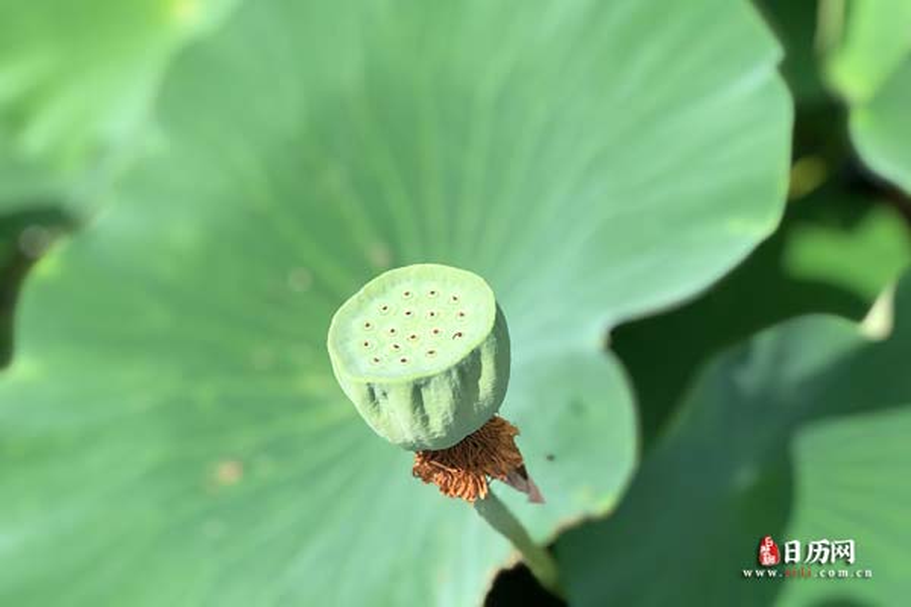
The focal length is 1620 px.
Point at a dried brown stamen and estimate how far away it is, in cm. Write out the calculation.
Location: (477, 463)
Opposite edges: (412, 471), (521, 459)
Span in the image = √((521 − 412)² + (471 − 459)²) = 110 px
Real span ≈ 4.2 cm
Distance = focal length × real span / span in the image = 1620 × 4.2 / 110 = 61.9 cm
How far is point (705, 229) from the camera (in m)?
0.853
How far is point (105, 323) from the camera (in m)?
0.962
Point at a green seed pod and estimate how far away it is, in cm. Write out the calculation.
Location: (422, 354)
Opposite edges: (395, 269), (451, 445)
Span in the image = √((451 − 395)² + (445 − 269)²) = 185 px
Real span ≈ 6.7 cm
Distance = focal length × real span / span in the image = 1620 × 6.7 / 185 = 58.7 cm
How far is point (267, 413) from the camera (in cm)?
91.5
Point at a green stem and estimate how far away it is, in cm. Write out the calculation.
Location: (521, 542)
Opposite edges: (485, 498), (564, 597)
Span in the image = √((564 − 485)² + (597 − 498)²) = 127 px
Real span ≈ 5.8 cm
Distance = focal length × real span / span in the image = 1620 × 5.8 / 127 = 74.0 cm
